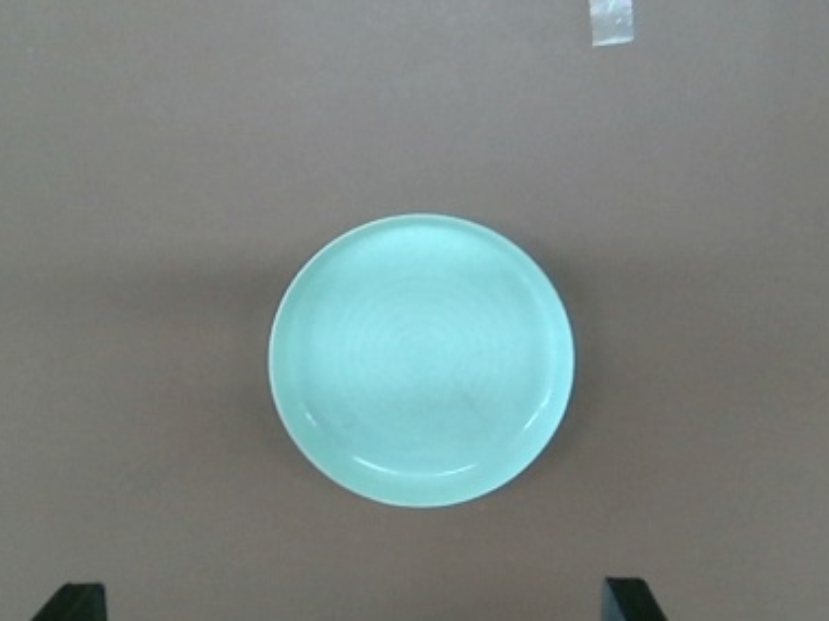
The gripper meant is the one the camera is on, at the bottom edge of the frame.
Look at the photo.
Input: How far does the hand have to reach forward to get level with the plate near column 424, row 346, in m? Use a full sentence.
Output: The approach depth from the fingertips to the plate near column 424, row 346 is about 0.358 m.
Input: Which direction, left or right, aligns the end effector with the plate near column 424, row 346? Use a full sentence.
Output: With respect to the fingers, the plate near column 424, row 346 is located on the right.
